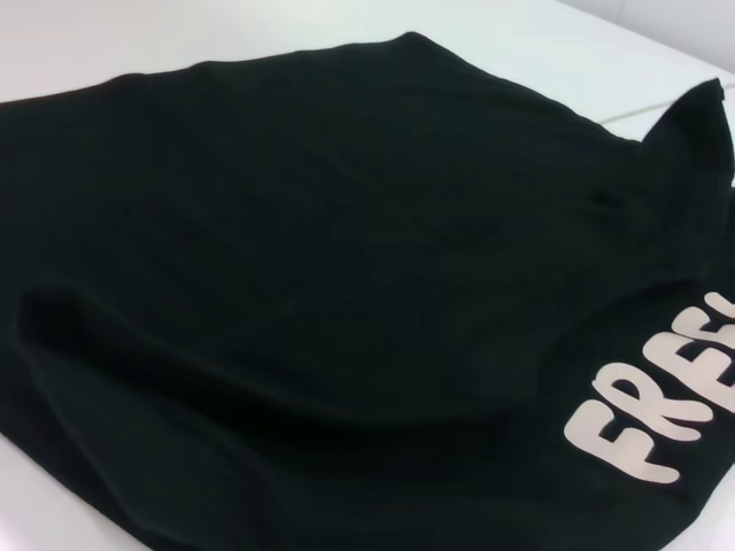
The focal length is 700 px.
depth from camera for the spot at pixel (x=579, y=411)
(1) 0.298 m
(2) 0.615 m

(1)

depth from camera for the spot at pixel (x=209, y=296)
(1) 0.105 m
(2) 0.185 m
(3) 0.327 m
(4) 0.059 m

(3)

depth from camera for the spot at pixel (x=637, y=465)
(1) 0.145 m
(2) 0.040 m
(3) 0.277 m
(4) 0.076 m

(3)

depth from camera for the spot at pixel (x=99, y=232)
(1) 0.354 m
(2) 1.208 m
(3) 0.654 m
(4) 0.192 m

(1)

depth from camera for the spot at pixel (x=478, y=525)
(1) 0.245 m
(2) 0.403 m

(1)

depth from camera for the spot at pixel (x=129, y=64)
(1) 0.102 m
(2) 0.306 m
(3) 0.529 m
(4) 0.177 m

(3)

